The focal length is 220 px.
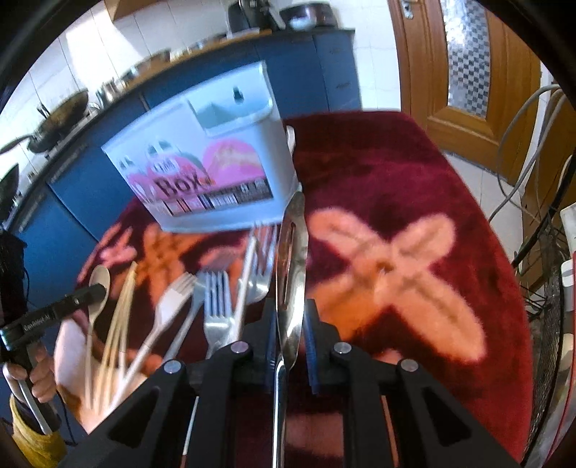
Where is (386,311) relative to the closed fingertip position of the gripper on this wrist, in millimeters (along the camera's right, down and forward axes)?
(62, 3, 1)

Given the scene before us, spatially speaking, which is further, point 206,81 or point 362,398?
point 206,81

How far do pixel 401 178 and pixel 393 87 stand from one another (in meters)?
1.33

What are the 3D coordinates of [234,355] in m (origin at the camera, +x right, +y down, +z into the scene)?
(-0.019, 0.037, 0.069)

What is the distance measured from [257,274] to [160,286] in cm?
10.9

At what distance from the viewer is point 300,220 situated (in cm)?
14.0

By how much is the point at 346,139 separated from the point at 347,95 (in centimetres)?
116.9

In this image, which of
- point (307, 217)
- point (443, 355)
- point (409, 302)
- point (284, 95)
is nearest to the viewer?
point (443, 355)

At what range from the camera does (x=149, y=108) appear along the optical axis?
1.522 feet

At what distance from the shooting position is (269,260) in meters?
0.18

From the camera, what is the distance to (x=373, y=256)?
6.42 inches

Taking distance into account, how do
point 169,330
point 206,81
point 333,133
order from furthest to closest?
1. point 206,81
2. point 333,133
3. point 169,330

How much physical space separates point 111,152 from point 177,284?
6.52 inches

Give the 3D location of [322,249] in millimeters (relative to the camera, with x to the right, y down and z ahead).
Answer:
(27, -1, 178)

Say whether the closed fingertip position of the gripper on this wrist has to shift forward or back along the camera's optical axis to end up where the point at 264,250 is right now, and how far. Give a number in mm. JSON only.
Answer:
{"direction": "forward", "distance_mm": 62}

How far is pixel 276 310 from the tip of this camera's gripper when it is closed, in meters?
0.03

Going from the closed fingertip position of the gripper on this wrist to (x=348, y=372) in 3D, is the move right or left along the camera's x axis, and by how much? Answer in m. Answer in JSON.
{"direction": "right", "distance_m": 0.019}

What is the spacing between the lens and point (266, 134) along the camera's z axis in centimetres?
15.3

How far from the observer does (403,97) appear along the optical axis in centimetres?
99.2

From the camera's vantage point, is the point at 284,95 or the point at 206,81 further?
the point at 284,95

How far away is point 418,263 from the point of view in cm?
14.8

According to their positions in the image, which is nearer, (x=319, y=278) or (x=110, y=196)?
(x=319, y=278)

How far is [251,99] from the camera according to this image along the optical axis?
16.8 centimetres

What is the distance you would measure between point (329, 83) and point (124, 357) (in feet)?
4.44

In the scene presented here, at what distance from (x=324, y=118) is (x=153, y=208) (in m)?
0.33

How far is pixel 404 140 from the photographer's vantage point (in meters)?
0.26

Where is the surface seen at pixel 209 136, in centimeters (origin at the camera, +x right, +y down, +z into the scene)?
(-6.1, -8.7, 14.6)
